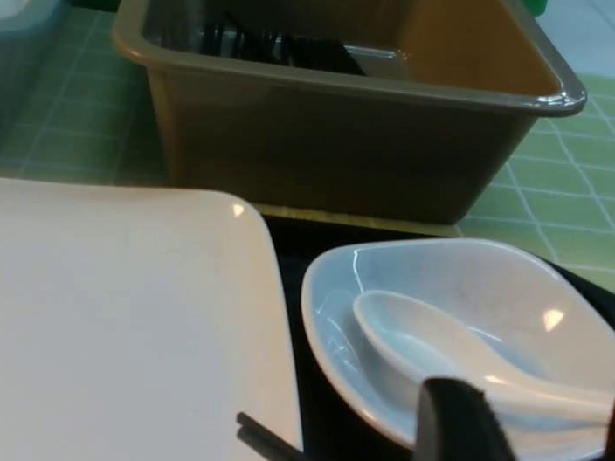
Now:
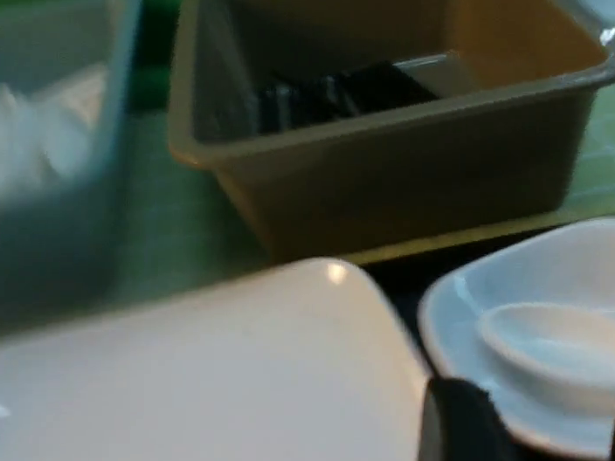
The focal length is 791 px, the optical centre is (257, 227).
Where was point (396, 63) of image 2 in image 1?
[346, 45]
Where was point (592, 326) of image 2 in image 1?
[457, 334]
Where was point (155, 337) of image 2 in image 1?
[29, 222]
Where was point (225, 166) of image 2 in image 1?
[164, 70]
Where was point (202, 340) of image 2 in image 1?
[78, 239]
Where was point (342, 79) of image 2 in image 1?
[289, 42]
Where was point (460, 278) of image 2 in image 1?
[357, 253]
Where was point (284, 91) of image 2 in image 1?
[231, 33]
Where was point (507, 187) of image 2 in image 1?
[418, 186]
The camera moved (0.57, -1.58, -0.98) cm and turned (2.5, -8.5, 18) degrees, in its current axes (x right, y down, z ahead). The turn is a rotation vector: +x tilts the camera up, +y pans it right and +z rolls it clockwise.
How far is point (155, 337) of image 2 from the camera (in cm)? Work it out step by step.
In image 1: (29, 222)
Lens distortion: small
Without the rotation = (29, 222) rotated by (-2.5, 8.5, -18) degrees = (164, 306)
Parallax in y = 306 - 337 = -31 px
Pixels from centre = 306 - 227 = 79 px
Depth = (focal length * move down - pixels from centre * move ahead) / parallax = (791 * (-1.58) - 79 * (-0.98)) / (-31) = (-1249.78 - (-77.42)) / (-31) = -1172.36 / (-31) = 37.8 cm
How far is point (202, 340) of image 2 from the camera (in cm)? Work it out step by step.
In image 1: (78, 239)
Lens distortion: small
Without the rotation = (78, 239) rotated by (-2.5, 8.5, -18) degrees = (213, 308)
Parallax in y = 308 - 340 = -32 px
Pixels from centre = 308 - 227 = 81 px
Depth = (focal length * move down - pixels from centre * move ahead) / parallax = (791 * (-1.58) - 81 * (-0.98)) / (-32) = (-1249.78 - (-79.38)) / (-32) = -1170.4 / (-32) = 36.6 cm
